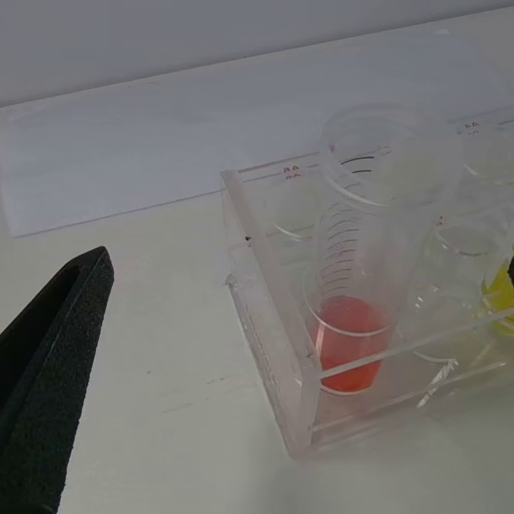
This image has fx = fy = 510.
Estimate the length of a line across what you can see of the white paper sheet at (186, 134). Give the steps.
True span ≈ 30.7 cm
Opposite edges: (0, 175), (492, 69)
Span in the image = √((492 − 0)² + (175 − 69)²) = 503 px
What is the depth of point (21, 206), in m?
0.260
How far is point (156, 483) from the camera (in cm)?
18.9
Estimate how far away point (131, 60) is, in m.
0.322
